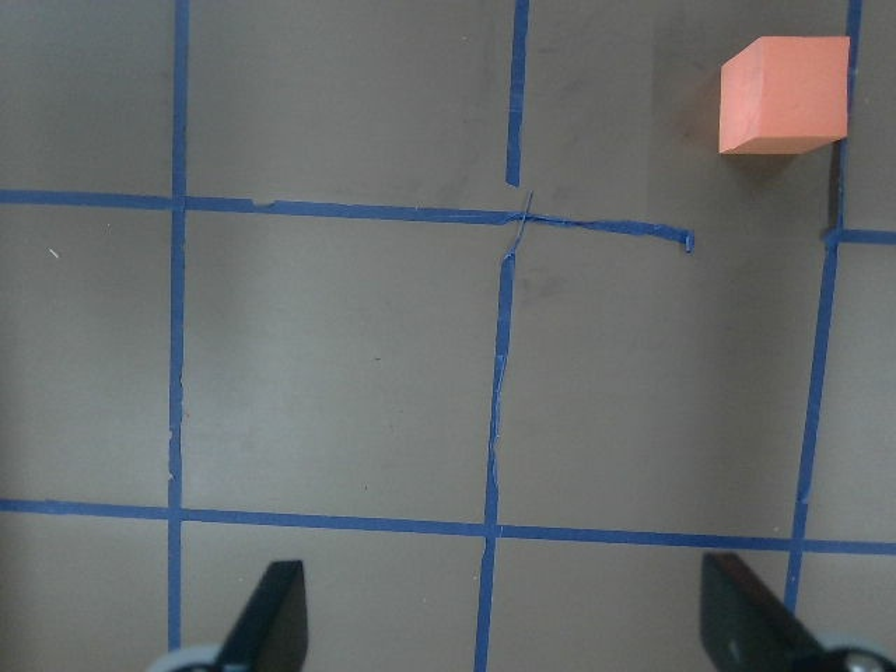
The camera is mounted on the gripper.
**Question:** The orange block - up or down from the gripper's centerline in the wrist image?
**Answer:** Up.

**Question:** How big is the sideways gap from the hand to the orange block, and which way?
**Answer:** Right: 19.7 cm.

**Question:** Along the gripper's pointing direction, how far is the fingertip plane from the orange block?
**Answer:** 27.1 cm.

